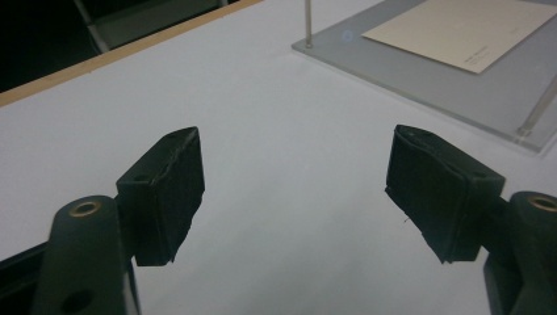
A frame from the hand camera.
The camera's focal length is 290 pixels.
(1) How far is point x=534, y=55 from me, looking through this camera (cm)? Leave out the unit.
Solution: 27.2
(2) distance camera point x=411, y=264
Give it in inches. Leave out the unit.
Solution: 5.9
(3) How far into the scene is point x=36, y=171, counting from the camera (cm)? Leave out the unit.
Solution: 23.5
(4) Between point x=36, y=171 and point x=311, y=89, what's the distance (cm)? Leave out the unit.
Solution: 24.9
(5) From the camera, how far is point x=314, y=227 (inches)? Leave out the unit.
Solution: 6.8
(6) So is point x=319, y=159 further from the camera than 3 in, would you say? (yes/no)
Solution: yes
